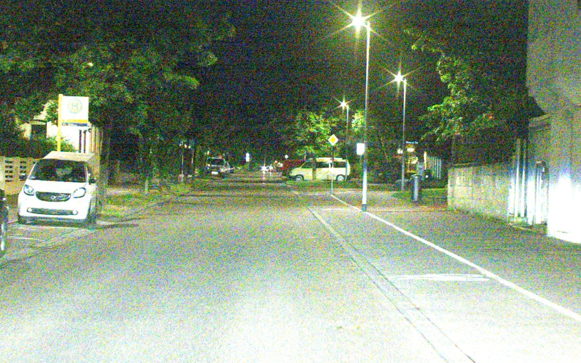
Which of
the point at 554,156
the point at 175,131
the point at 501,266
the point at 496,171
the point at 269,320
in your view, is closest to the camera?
the point at 269,320

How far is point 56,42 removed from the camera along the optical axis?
46.9 meters

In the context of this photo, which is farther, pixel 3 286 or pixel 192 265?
pixel 192 265

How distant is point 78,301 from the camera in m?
16.0

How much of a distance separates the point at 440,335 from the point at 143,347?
2.61m

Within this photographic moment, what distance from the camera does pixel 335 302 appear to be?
1652 cm

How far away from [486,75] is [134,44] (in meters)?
11.1

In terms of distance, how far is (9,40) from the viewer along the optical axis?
4395 cm

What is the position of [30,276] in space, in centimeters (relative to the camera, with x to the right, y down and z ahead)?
(-329, 119, 1902)

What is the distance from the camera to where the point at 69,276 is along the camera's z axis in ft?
63.4

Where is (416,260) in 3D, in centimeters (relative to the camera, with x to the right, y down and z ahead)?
(193, 120, 2305)

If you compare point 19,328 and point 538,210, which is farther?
point 538,210

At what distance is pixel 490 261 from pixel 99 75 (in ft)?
74.2

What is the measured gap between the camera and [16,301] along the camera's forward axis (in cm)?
1595

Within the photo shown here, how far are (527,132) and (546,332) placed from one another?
945 inches

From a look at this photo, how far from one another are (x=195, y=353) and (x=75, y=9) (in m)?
36.6

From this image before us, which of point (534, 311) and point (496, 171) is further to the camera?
point (496, 171)

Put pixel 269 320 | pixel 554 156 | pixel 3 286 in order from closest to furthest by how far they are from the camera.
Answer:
pixel 269 320 → pixel 3 286 → pixel 554 156

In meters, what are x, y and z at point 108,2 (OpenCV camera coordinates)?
(-5.39, -5.23, 44.51)

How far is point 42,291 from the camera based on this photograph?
672 inches

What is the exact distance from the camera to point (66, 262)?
866 inches

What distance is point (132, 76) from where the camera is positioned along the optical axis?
144 feet

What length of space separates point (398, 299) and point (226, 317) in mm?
2818
